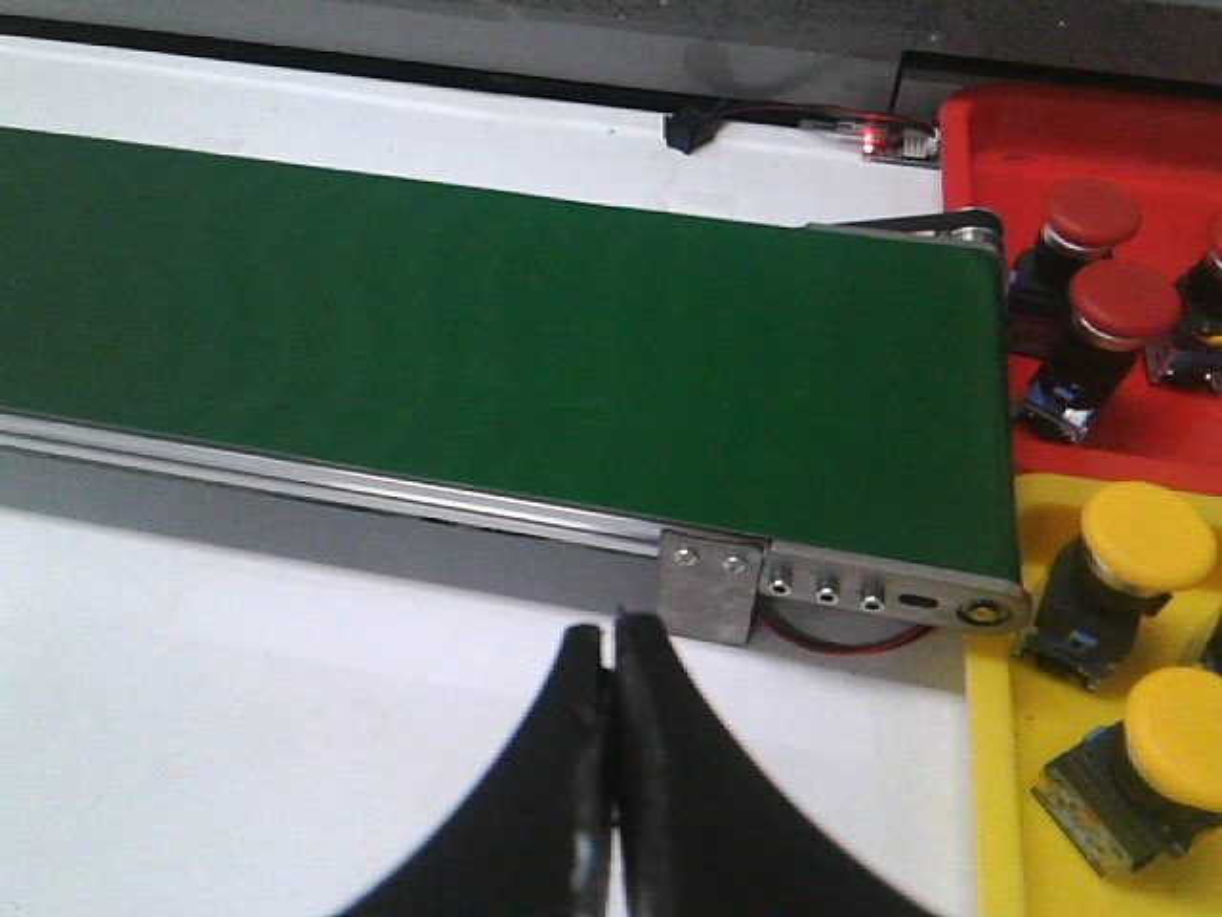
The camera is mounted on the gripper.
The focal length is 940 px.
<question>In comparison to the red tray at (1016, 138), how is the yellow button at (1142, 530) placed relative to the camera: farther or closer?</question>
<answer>closer</answer>
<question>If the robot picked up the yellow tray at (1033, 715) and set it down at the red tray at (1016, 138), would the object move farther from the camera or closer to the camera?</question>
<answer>farther</answer>
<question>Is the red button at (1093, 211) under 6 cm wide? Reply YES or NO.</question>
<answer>YES</answer>
